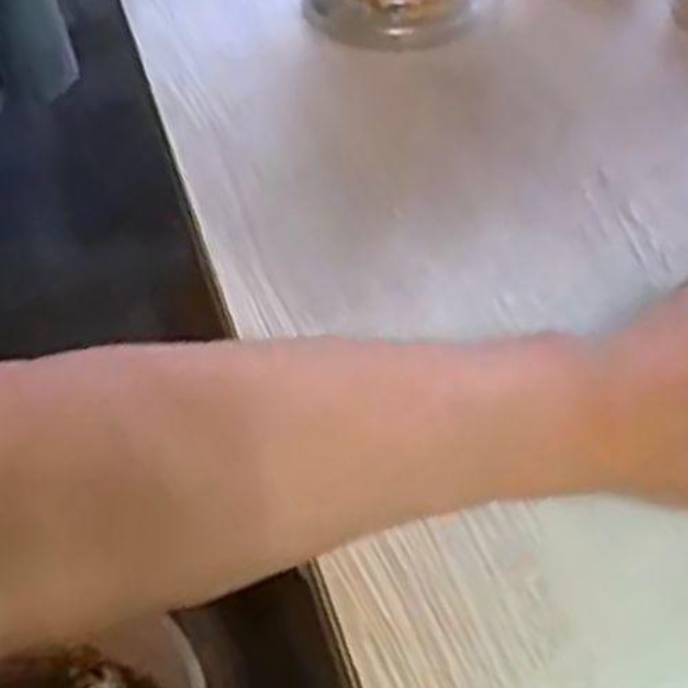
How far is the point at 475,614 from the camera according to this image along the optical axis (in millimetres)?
399

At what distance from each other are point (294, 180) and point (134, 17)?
0.519 feet

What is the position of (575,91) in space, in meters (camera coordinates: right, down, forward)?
(0.124, -0.136, 0.581)

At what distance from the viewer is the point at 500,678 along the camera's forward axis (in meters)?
0.39

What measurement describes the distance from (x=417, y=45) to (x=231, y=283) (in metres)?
0.19

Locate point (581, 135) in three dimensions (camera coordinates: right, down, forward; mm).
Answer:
(121, -107, 556)

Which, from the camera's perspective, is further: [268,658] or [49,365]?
[268,658]

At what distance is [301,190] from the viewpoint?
53.2 cm

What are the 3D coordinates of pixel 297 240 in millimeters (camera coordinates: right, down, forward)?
(-22, -50, 515)

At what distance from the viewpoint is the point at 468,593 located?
0.40 meters

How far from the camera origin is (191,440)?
12.58 inches

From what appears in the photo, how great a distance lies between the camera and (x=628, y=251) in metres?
0.51

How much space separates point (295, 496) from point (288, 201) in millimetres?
221

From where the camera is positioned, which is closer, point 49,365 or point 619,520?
point 49,365

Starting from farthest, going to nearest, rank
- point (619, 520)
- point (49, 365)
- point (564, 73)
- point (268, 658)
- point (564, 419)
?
point (268, 658) > point (564, 73) > point (619, 520) > point (564, 419) > point (49, 365)

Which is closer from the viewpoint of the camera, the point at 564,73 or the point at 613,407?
the point at 613,407

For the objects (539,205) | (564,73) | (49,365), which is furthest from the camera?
(564,73)

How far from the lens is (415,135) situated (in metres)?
0.55

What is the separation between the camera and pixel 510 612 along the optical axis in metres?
0.40

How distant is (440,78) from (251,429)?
12.23 inches

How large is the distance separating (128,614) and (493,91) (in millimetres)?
357

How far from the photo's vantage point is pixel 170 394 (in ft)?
1.05

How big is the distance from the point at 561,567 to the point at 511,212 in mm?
182
